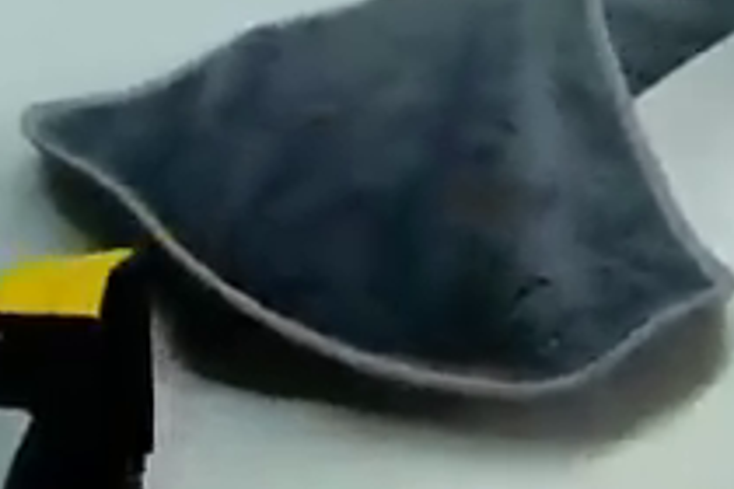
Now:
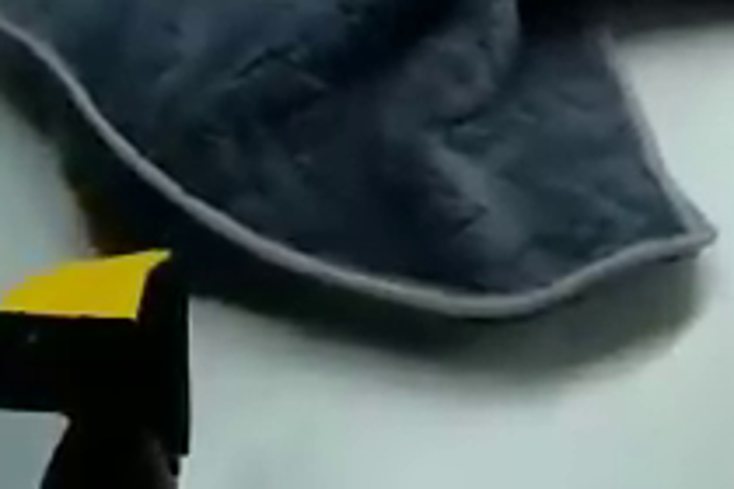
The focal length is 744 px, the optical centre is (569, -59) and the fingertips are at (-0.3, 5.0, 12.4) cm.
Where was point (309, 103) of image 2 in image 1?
[357, 206]
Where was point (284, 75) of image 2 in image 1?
[333, 181]
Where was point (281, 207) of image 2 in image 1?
[342, 309]
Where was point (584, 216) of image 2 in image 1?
[617, 287]
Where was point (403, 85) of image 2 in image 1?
[442, 180]
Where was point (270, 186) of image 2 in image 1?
[331, 290]
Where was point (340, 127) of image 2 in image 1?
[387, 226]
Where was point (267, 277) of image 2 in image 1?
[340, 377]
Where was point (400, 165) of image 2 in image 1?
[445, 258]
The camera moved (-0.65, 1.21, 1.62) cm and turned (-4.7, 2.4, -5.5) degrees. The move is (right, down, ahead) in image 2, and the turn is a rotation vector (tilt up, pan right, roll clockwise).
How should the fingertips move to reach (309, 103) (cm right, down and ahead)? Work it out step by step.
Same point in image 1: (357, 206)
Lens distortion: too large to triangulate
Estimated depth ≈ 20.6 cm
Right of the camera ≈ -7.7 cm
Down from the camera ≈ 4.8 cm
From the fingertips = (right, down, depth) − fingertips = (-7.7, 4.8, 20.6) − (-0.3, 5.0, 12.4) = (-7.4, -0.2, 8.2) cm
Between the fingers? no
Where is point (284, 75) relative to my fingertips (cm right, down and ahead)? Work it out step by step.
Same point in image 1: (333, 181)
Lens distortion: too large to triangulate
Estimated depth ≈ 20.7 cm
Right of the camera ≈ -8.5 cm
Down from the camera ≈ 4.0 cm
From the fingertips = (right, down, depth) − fingertips = (-8.5, 4.0, 20.7) − (-0.3, 5.0, 12.4) = (-8.2, -1.0, 8.3) cm
Between the fingers? no
